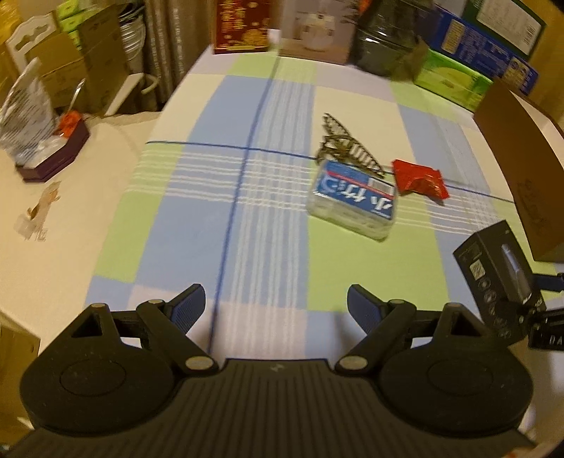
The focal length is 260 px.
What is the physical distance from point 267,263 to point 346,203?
3.48 inches

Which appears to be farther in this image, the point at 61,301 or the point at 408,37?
the point at 61,301

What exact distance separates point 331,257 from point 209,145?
7.40 inches

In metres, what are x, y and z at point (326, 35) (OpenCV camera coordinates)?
(0.092, -0.347, 0.385)

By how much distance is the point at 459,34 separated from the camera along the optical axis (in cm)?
30.9

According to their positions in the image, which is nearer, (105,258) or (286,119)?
(105,258)

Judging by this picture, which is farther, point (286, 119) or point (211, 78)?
point (211, 78)

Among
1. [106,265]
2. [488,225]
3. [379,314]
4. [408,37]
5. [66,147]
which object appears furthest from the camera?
[66,147]

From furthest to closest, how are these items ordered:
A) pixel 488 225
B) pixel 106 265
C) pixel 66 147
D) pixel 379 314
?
pixel 66 147, pixel 488 225, pixel 106 265, pixel 379 314

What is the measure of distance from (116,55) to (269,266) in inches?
47.58

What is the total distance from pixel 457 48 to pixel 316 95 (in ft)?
1.090

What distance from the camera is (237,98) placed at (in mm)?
345

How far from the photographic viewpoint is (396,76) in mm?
451

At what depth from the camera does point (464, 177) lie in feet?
1.030

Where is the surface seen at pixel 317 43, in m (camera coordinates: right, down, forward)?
(0.075, -0.337, 0.402)

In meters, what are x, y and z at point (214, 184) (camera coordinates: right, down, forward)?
(-0.064, -0.040, 0.264)

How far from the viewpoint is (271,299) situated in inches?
8.15

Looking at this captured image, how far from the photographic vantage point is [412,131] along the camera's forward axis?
350mm

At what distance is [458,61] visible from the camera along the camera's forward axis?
0.360 m

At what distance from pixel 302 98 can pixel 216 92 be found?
0.129 metres

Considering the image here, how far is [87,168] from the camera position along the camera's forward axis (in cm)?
61.0

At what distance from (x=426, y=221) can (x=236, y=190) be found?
0.214 m

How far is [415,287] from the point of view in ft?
0.727
